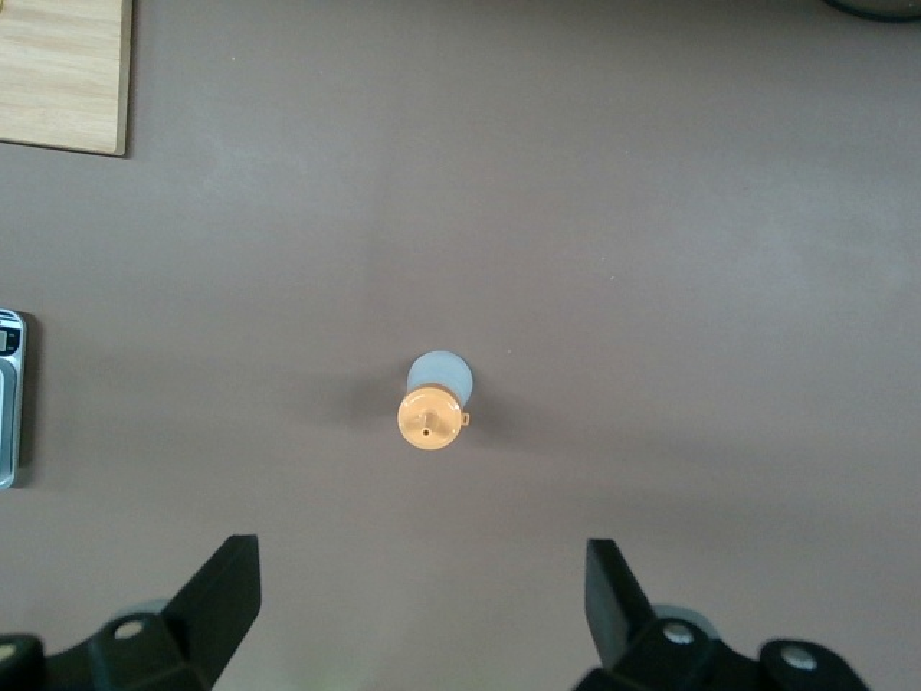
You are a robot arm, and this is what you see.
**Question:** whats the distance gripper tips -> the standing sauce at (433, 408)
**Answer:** 292 millimetres.

